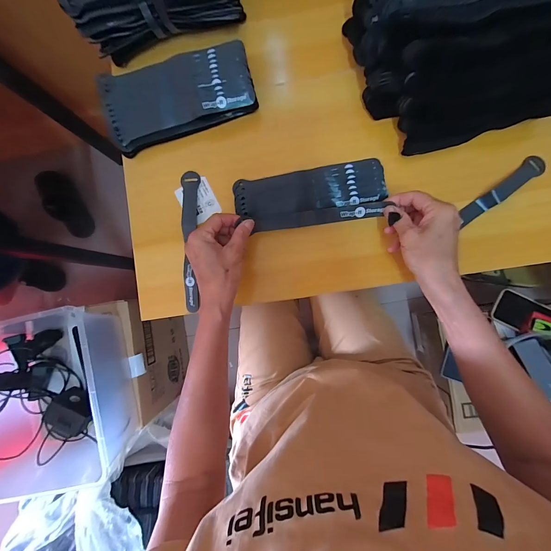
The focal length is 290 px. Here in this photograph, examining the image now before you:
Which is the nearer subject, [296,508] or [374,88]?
[296,508]

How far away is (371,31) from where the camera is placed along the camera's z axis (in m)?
0.343

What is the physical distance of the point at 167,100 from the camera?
38.3 cm

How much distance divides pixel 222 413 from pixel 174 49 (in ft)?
1.663

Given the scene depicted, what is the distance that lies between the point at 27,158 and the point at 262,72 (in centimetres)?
120.6

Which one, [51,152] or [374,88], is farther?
[51,152]

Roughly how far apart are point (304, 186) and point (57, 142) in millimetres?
1324

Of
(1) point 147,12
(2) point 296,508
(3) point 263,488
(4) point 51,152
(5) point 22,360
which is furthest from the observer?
(4) point 51,152

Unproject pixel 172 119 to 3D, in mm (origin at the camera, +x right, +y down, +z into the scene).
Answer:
(-139, -211, 387)

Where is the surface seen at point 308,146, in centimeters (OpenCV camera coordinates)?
(4.8, -19.0, 42.0)

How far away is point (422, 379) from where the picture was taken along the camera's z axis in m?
0.440

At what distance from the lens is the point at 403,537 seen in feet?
0.542

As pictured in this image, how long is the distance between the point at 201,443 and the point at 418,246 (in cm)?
31.2

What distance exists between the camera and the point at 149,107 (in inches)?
15.15

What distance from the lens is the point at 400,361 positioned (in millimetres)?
452

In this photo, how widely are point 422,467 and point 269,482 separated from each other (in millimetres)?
115

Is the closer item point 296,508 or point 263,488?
point 296,508

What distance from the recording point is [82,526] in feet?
1.836

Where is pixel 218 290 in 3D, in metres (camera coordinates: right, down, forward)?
(-0.062, 0.016, 0.314)

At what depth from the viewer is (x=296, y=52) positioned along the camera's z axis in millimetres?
407

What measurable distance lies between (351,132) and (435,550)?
1.416 feet

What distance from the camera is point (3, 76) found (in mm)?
562

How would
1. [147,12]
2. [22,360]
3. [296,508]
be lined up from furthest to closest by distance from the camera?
[22,360] > [147,12] > [296,508]
